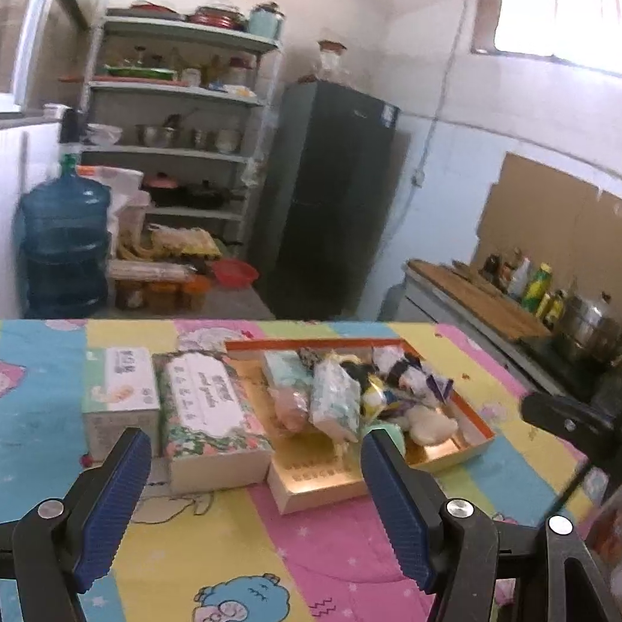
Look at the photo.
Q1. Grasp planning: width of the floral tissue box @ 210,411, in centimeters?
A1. roughly 8.0 centimeters

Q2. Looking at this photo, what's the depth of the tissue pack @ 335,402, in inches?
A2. roughly 13.8 inches

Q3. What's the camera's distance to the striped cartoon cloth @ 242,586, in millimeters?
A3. roughly 233 millimeters

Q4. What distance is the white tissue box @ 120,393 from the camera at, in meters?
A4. roughly 0.291 meters

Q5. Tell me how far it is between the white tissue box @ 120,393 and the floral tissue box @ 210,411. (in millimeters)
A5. roughly 78 millimeters

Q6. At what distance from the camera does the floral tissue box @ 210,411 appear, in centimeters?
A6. roughly 30.7 centimeters

